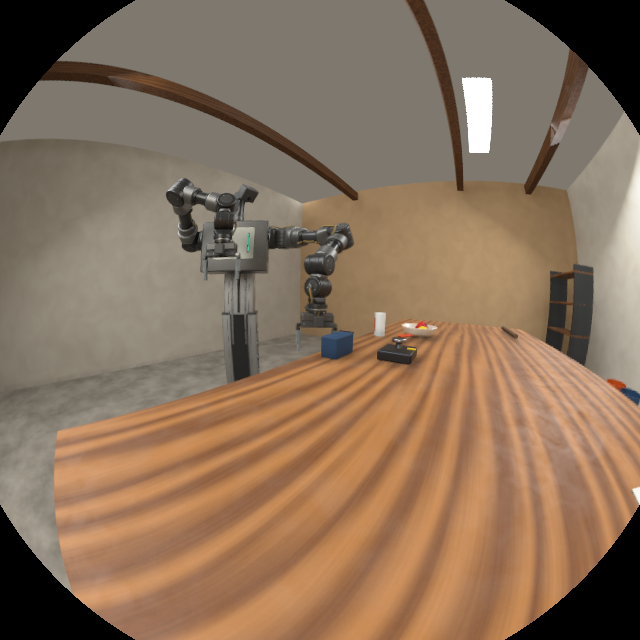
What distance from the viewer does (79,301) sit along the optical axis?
1.630 m

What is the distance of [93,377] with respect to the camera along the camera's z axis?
1.762 metres

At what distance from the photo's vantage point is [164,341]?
9.135 ft

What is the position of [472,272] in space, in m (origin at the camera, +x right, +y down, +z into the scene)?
(2.678, -0.834, 3.216)

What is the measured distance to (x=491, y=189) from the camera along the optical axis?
2.720 metres

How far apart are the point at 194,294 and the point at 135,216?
1.587 metres

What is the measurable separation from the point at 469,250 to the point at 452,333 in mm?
3247

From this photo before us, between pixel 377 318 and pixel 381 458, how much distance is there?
0.731m

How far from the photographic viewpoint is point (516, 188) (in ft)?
7.914

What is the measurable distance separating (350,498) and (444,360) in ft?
1.704

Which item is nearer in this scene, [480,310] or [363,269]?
[480,310]

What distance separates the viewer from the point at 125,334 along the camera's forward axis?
88.61 inches

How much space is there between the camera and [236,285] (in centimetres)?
124.3

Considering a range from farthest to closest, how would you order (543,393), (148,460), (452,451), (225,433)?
(543,393) → (225,433) → (452,451) → (148,460)

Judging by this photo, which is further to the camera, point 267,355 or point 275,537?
point 267,355

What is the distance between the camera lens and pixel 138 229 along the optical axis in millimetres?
2220

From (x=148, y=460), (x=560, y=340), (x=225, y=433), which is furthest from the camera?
(x=560, y=340)

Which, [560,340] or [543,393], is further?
[560,340]

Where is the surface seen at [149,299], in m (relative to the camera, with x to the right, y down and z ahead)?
(-2.448, -0.294, 2.537)

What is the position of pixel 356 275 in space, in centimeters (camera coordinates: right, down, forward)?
(75.8, -92.4, 451.9)

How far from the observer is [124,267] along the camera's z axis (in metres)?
2.149

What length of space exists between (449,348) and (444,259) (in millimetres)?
3528

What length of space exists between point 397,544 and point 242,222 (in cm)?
122.3
